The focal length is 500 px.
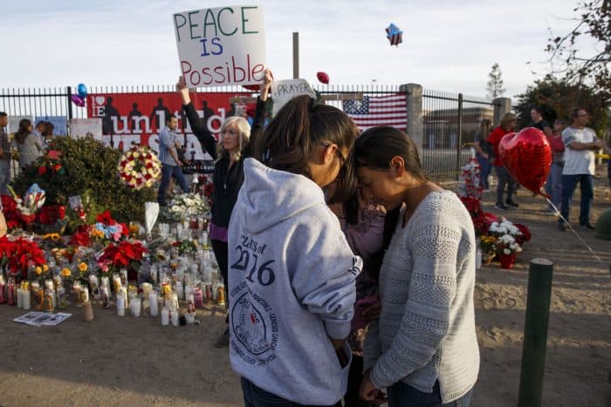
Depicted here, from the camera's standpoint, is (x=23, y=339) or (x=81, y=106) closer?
(x=23, y=339)

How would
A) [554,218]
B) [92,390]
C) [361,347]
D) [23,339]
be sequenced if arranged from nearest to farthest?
1. [361,347]
2. [92,390]
3. [23,339]
4. [554,218]

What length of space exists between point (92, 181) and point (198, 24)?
3.42m

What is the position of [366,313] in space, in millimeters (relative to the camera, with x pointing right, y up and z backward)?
(212, -384, -1754)

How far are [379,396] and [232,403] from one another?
1.64 m

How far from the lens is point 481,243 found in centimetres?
625

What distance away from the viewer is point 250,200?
1.44m

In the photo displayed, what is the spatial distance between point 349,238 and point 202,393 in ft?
6.51

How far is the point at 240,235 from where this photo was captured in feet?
4.92

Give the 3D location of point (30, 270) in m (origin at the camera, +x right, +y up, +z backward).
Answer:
(-2.80, -0.68, -5.11)

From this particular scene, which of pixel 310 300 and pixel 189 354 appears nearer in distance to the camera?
pixel 310 300

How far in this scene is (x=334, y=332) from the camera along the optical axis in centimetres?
142

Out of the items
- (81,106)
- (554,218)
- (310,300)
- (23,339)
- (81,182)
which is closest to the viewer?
(310,300)

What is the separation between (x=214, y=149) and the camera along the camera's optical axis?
12.5ft

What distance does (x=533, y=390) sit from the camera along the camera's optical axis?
9.68ft

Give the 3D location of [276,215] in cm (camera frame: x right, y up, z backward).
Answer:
(-8, -3, -134)

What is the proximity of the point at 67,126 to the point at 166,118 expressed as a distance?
8.44 ft

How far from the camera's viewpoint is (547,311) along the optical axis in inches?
109

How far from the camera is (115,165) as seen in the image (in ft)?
24.8

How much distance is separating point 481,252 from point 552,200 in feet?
11.3

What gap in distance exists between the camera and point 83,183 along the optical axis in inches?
286

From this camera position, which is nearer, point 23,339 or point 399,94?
point 23,339

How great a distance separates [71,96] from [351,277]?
1350cm
